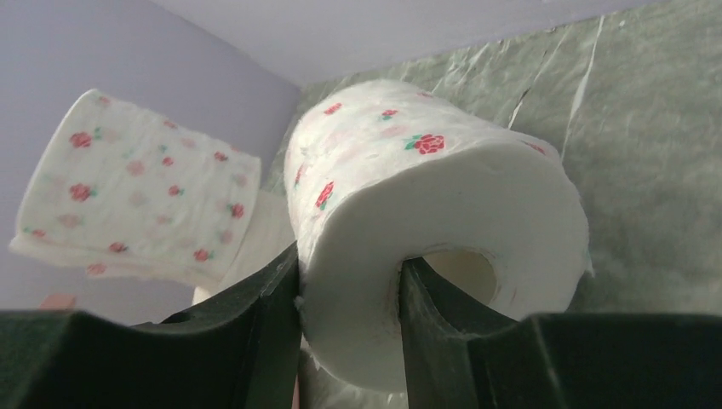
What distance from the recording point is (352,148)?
12.8 cm

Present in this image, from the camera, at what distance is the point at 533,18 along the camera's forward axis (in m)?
0.227

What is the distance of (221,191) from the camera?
241 millimetres

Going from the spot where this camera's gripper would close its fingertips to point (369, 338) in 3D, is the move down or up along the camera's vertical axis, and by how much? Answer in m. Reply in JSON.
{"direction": "down", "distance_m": 0.027}

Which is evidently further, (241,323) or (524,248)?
(524,248)

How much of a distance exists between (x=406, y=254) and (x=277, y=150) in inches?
25.83

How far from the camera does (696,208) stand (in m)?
0.134

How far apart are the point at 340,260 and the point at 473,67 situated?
0.220 m

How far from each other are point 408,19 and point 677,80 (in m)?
0.199

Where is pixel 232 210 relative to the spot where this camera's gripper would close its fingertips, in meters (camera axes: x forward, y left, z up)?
(0.093, 0.083, 0.013)

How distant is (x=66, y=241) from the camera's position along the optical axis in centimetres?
20.6

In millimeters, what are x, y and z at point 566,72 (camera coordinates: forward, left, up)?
(203, -110, 72)

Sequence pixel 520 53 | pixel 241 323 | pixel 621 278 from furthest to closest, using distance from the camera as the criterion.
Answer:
1. pixel 520 53
2. pixel 621 278
3. pixel 241 323

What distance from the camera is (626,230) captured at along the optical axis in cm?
15.1

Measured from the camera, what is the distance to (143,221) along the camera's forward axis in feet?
0.712

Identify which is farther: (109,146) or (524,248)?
(109,146)

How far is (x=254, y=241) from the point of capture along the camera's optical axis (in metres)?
0.252

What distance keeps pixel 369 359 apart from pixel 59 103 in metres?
0.680

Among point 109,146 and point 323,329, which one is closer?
point 323,329

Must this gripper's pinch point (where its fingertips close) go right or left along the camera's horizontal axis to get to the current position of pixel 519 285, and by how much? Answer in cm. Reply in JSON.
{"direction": "right", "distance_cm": 5.8}

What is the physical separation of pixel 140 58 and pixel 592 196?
685mm

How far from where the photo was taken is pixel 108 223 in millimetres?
210

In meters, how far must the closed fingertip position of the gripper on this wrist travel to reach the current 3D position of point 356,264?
0.037

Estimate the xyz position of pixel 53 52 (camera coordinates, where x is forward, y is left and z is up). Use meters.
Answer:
(0.550, 0.473, 0.226)

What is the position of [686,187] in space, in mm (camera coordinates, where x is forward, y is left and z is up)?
(138, -121, 6)

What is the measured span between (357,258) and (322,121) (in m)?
0.082

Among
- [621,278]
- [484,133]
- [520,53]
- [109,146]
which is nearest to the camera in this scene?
[484,133]
